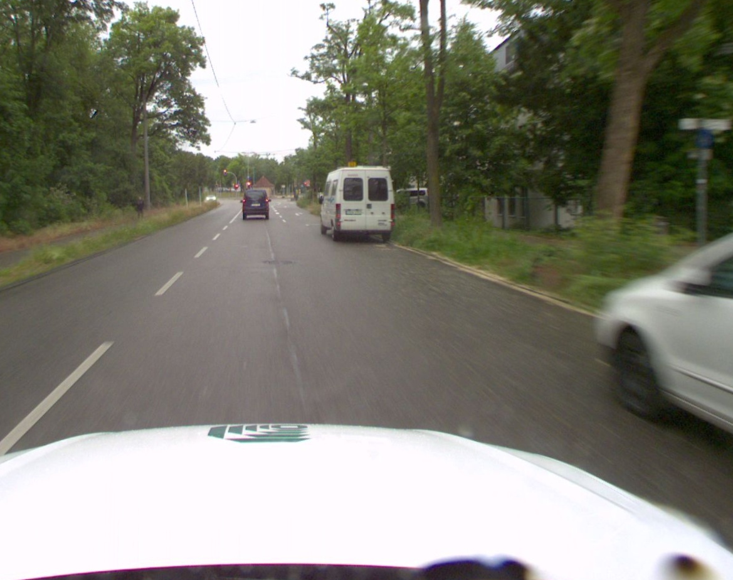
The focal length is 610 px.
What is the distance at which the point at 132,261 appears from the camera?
14306 mm

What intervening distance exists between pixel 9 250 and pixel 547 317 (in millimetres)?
18831

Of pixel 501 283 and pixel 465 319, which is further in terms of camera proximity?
pixel 501 283

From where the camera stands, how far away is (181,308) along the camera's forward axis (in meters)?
8.10

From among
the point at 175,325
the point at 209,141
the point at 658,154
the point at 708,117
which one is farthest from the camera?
the point at 209,141

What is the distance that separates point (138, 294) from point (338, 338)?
14.0 ft

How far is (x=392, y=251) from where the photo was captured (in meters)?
17.0

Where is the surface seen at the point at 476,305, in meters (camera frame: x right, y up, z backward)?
(1.45, -0.18, -9.07)

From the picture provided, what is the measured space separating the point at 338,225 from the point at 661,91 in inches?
371

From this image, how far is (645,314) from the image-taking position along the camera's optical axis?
4711 millimetres

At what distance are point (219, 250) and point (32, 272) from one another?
17.5 feet

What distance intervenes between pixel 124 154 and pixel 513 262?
44.7 meters

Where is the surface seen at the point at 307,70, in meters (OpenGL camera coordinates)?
(-3.59, 12.97, -35.38)

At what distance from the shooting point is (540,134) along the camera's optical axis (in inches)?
776

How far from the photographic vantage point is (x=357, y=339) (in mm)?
6646

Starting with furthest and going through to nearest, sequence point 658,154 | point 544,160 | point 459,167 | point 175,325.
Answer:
point 459,167 → point 544,160 → point 658,154 → point 175,325

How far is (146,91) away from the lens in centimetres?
5183

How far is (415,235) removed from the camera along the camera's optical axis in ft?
60.8

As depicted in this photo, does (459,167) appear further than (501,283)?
Yes

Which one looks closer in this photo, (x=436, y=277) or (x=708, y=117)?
(x=436, y=277)

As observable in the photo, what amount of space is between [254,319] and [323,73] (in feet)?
92.7

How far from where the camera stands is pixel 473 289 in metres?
10.4

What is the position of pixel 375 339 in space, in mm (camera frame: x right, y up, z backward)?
(48, -496, -6633)
